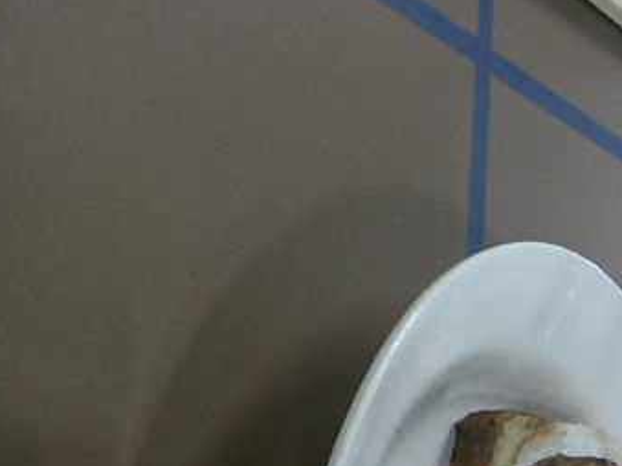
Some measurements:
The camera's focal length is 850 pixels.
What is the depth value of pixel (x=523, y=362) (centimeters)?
25.6 cm
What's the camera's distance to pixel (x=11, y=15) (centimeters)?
17.0 cm
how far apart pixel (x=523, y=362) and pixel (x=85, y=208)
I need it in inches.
5.6 in
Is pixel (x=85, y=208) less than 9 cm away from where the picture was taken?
No
